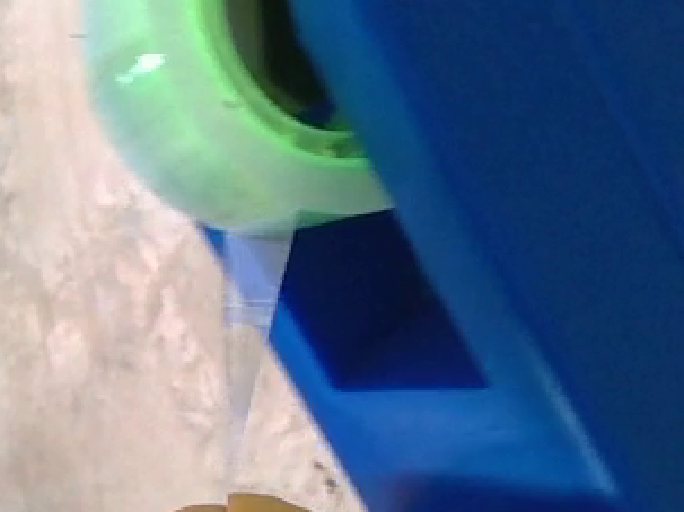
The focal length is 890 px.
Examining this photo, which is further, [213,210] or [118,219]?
[118,219]

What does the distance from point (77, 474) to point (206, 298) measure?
150 mm

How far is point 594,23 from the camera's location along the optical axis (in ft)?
0.338

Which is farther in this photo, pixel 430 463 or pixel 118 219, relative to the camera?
pixel 118 219

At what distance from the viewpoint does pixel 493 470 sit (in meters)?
0.111

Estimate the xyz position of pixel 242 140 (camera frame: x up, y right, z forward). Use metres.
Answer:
(0.012, -0.011, 0.095)

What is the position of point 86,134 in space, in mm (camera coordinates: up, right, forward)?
(41, -86, 292)

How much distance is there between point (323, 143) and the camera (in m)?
0.098

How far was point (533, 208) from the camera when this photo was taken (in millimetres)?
96

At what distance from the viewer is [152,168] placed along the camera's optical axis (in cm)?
10.0

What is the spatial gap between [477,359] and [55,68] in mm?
242

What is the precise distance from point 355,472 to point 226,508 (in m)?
0.046

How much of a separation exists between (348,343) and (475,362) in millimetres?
23

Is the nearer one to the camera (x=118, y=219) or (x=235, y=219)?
(x=235, y=219)

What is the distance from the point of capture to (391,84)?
0.295ft

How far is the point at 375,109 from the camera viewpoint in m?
0.093

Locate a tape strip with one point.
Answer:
(247,339)

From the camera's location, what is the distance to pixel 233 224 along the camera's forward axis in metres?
0.106
